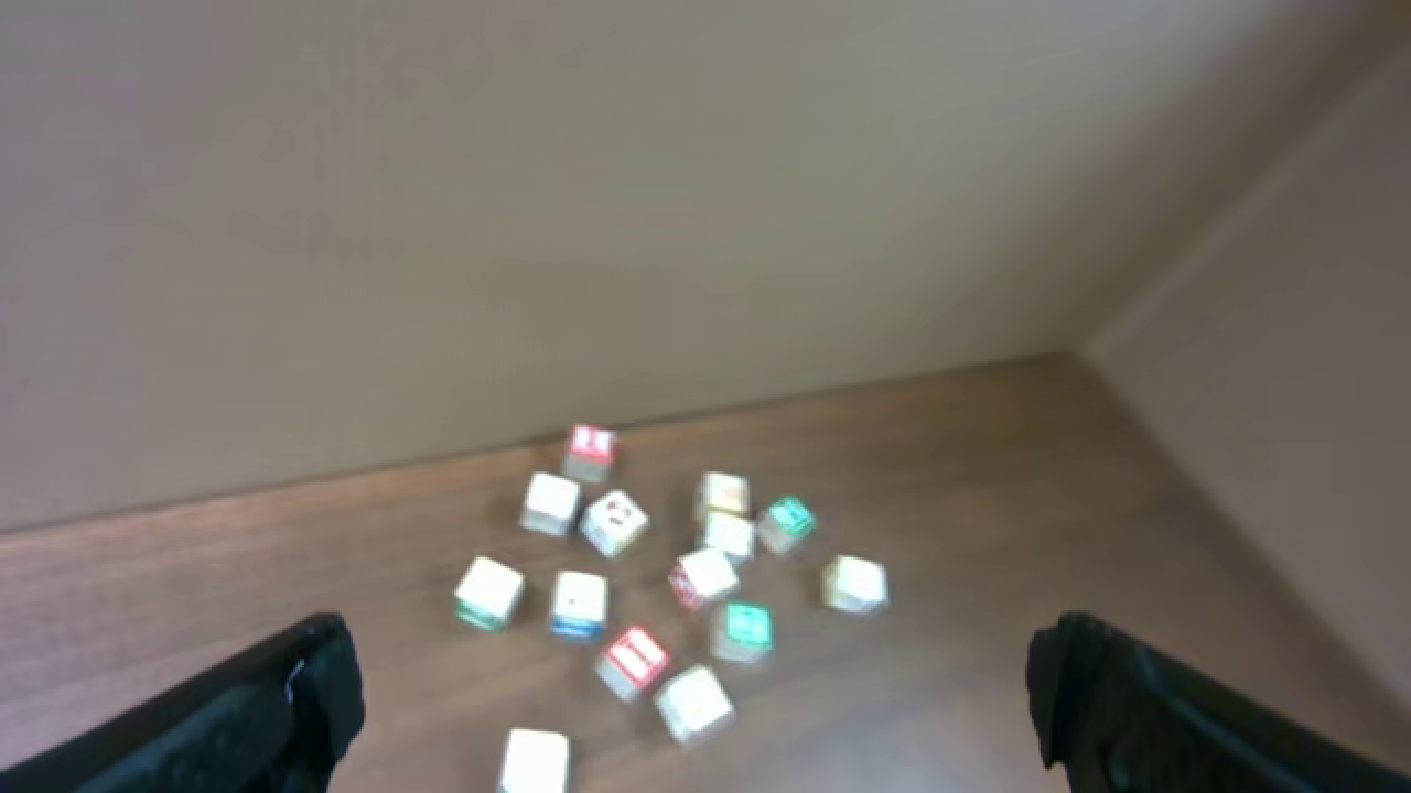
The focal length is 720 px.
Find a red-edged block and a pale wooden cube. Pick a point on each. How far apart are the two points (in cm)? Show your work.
Red-edged block: pixel (633, 661), depth ≈ 44.9 cm
Pale wooden cube: pixel (552, 498), depth ≈ 50.5 cm
Gap across the image ≈ 11.4 cm
Depth gap = 50.5 - 44.9 = 5.6 cm
Straight-line distance = sqrt(gap across the image^2 + depth gap^2) = sqrt(11.4^2 + 5.6^2) = 12.7 cm
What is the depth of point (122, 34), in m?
0.254
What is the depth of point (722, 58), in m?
0.369
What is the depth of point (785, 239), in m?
0.507
